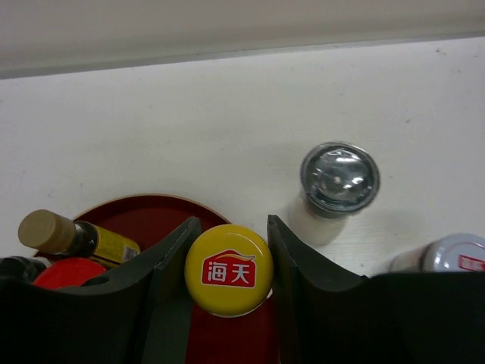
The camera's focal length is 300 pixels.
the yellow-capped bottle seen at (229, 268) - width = 3.1 cm
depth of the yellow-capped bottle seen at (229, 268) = 10.2 cm
